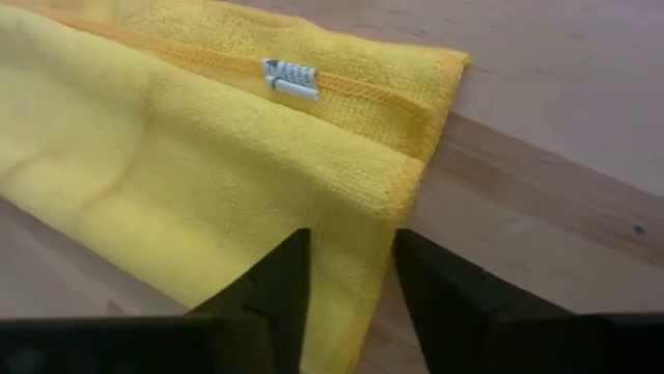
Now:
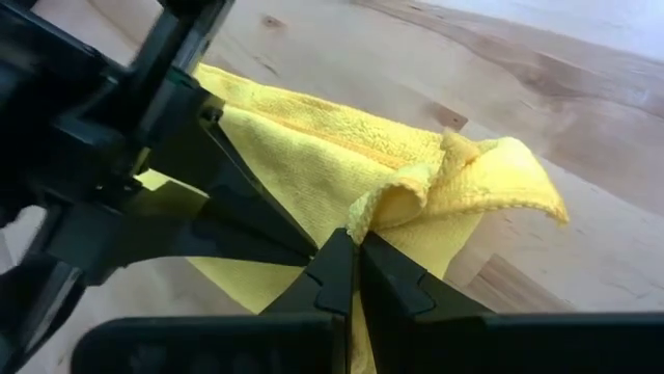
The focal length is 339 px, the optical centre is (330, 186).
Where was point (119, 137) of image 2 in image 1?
out of view
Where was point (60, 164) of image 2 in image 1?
out of view
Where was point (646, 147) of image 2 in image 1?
out of view
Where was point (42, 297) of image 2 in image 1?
out of view
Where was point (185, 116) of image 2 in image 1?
moved
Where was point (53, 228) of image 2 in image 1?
moved
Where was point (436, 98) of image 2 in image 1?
out of view
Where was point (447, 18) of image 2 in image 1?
out of view
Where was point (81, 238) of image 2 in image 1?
out of view
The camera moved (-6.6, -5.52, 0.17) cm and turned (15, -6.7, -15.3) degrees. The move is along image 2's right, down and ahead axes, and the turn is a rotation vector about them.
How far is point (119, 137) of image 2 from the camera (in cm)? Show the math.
Same point in image 1: out of view, so can't triangulate
Depth ≈ 10.6 cm
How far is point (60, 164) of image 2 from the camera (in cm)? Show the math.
Same point in image 1: out of view, so can't triangulate
Depth ≈ 9.5 cm
